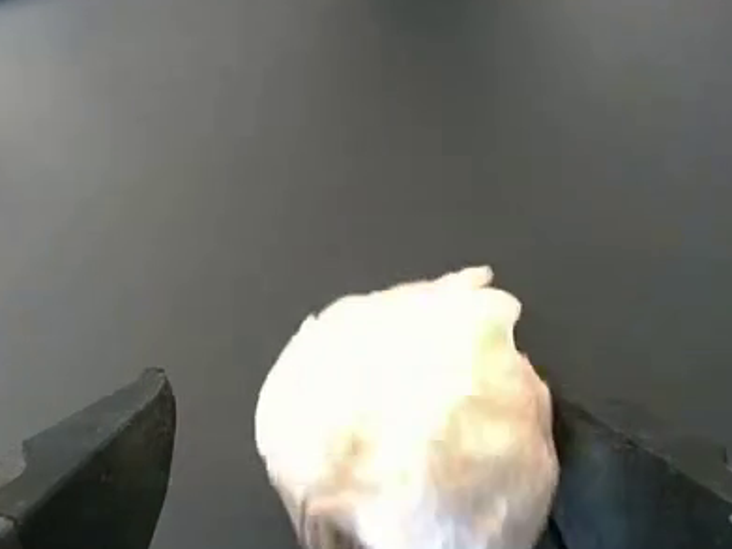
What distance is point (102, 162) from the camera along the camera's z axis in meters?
0.158

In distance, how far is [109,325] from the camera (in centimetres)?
12.1

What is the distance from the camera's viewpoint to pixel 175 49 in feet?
0.617

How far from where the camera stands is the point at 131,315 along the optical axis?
121 mm

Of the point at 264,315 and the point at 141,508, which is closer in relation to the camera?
the point at 141,508

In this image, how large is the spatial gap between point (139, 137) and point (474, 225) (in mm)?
97

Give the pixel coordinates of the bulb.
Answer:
[407,437]

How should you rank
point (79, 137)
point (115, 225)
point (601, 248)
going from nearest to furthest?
point (601, 248), point (115, 225), point (79, 137)

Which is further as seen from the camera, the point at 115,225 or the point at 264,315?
the point at 115,225

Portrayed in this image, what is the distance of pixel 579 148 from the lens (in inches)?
4.97

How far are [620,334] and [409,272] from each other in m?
0.037

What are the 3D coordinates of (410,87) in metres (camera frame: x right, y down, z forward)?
(0.010, -0.045, 0.150)

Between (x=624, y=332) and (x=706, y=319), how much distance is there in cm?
1.2

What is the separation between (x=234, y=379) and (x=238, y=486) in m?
0.020

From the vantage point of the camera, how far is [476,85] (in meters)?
0.145

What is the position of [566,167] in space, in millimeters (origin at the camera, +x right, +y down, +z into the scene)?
(39, -21, 124)

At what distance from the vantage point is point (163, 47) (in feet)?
0.625

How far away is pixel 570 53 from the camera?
5.71 inches
